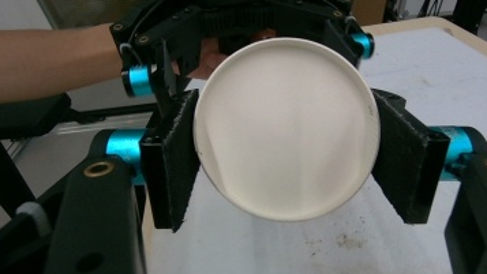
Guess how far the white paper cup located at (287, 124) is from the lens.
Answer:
Approx. 3.8 in.
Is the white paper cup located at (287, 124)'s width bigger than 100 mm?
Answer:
No.
